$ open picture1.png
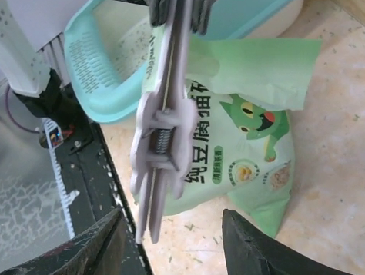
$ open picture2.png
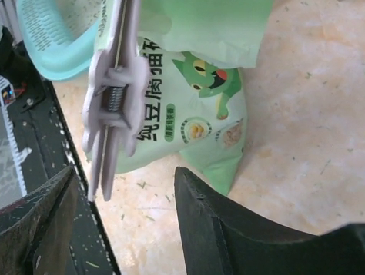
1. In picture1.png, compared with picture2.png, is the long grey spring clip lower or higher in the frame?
lower
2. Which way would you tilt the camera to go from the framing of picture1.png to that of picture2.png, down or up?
down
